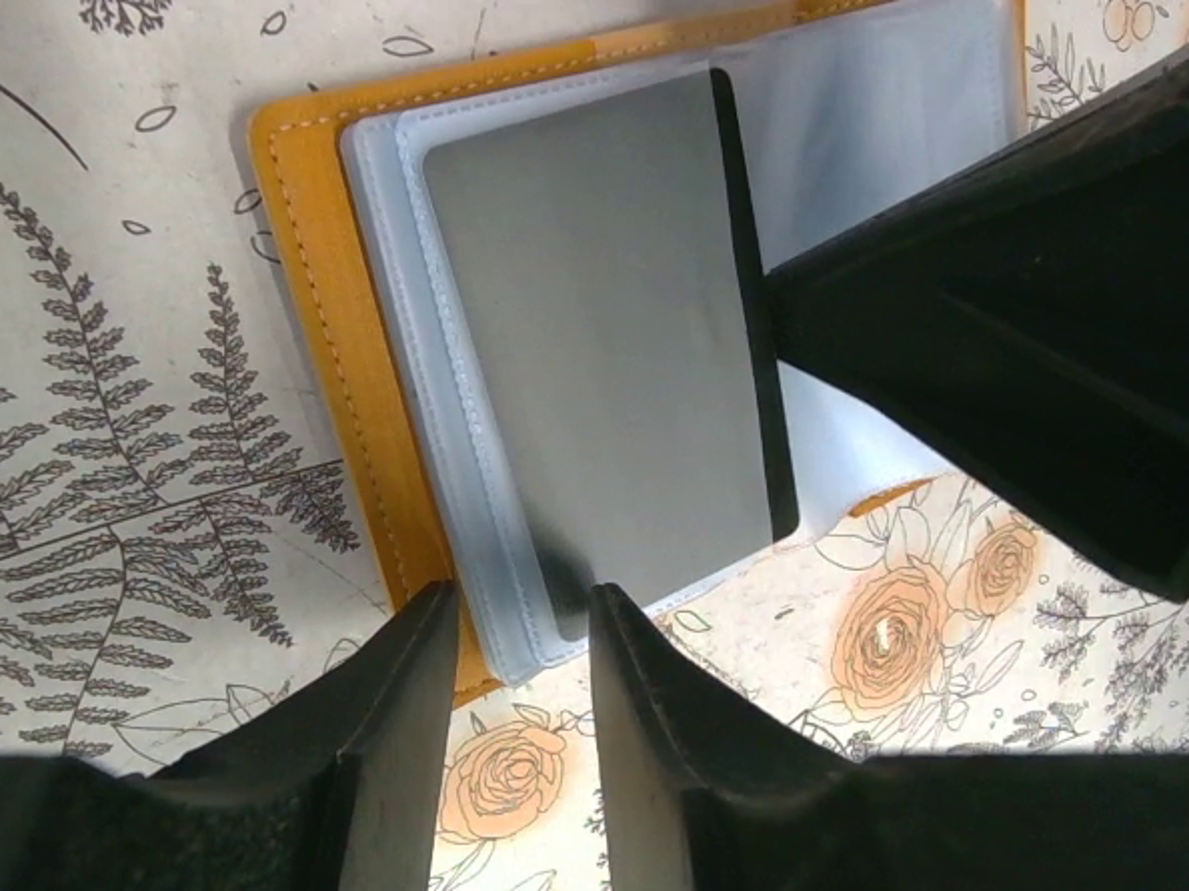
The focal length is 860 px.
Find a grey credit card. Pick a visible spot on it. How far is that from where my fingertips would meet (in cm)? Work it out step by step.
Where the fingertips would meet: pixel (524, 598), depth ≈ 14.9 cm
Grey credit card: pixel (587, 199), depth ≈ 13.4 cm
Forward = object depth - fingertip depth = 13.4 - 14.9 = -1.5 cm
Right of the fingertips ≈ 1.0 cm
Down from the fingertips ≈ -6.4 cm
Total distance = √(forward² + right² + down²) = √((-1.5)² + 1.0² + (-6.4)²) = 6.6 cm
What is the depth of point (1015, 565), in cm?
23.0
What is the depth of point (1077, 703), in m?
0.262
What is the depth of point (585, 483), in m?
0.146
